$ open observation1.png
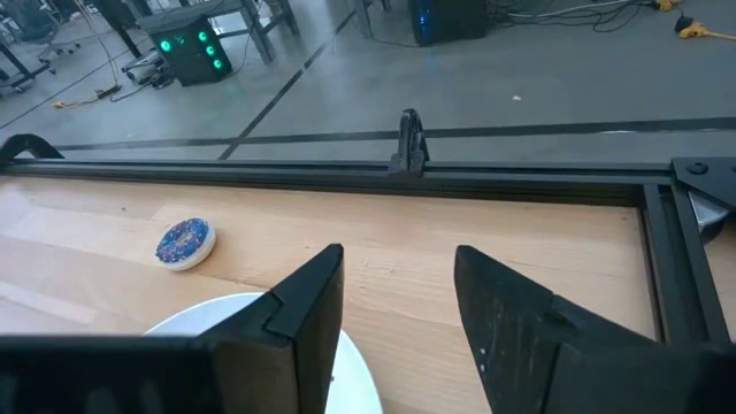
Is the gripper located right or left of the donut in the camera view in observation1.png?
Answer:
right
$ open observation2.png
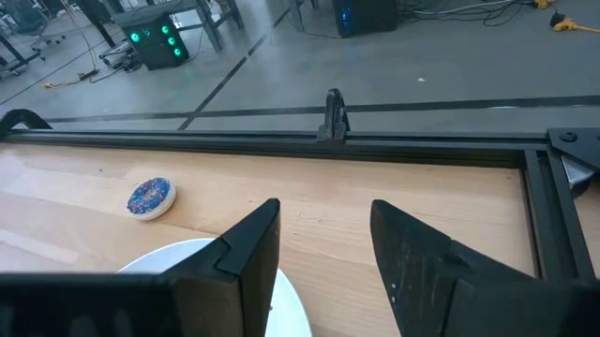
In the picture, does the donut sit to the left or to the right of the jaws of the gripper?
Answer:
left
